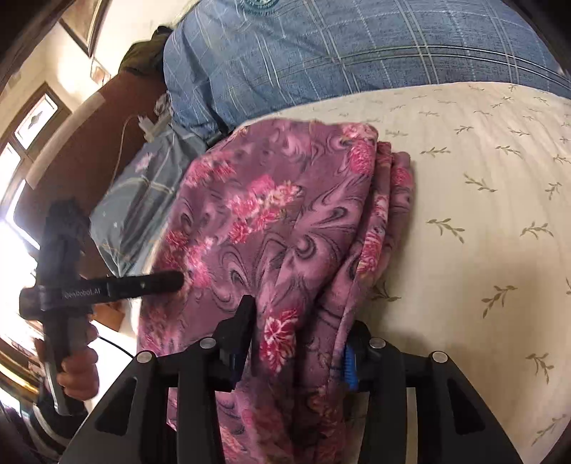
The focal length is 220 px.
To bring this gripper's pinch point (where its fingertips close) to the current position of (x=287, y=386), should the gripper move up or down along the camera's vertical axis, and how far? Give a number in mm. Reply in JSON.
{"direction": "down", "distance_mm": 23}

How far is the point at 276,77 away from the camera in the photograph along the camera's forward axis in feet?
1.175

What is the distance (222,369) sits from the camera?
66 millimetres

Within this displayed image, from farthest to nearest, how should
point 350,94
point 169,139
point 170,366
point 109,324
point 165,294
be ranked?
point 109,324 → point 169,139 → point 350,94 → point 165,294 → point 170,366

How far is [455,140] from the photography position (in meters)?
0.153

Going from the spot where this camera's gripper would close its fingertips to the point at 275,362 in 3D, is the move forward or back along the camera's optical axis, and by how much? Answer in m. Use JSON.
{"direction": "back", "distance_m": 0.051}

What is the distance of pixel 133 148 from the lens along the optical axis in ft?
1.841

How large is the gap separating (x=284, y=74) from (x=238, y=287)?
426mm

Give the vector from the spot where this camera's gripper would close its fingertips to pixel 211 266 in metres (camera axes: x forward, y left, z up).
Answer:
(0.031, 0.060, 0.019)

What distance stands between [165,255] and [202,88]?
50.8cm

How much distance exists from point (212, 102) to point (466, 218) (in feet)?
1.956

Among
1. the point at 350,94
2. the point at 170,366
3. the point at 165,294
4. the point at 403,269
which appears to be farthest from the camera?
the point at 350,94

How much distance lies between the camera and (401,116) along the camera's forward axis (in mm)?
214

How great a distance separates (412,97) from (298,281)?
320 millimetres

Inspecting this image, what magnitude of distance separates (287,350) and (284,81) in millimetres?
464

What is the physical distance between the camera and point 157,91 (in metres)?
0.576

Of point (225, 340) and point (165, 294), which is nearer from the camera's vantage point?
point (225, 340)

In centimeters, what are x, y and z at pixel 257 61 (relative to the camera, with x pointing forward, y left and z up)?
(34.7, 6.8, 38.9)

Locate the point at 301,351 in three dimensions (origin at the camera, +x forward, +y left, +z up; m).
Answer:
(0.085, -0.005, -0.046)

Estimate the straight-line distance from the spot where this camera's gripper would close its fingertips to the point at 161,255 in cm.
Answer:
13.6

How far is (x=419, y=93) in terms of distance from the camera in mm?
229

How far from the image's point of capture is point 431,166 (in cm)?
15.5

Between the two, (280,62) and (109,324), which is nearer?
(280,62)

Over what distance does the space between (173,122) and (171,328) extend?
2.181 feet

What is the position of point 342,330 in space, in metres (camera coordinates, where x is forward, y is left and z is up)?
(0.082, -0.022, -0.035)

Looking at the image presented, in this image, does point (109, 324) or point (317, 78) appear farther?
point (109, 324)

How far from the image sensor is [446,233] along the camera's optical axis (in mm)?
123
